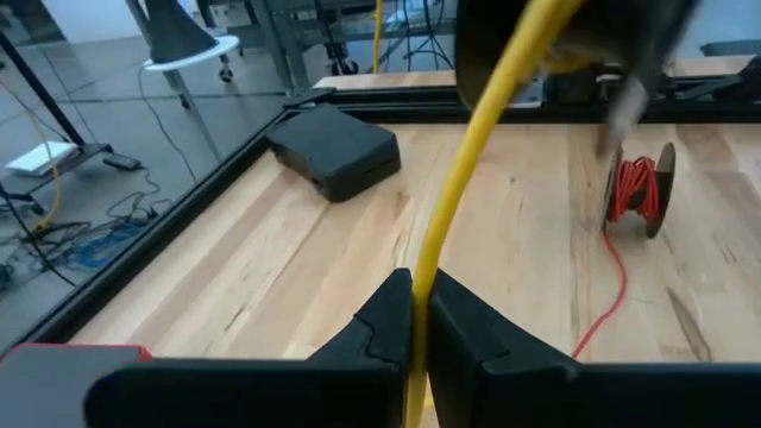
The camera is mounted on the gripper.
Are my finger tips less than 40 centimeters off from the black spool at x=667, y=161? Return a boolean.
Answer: true
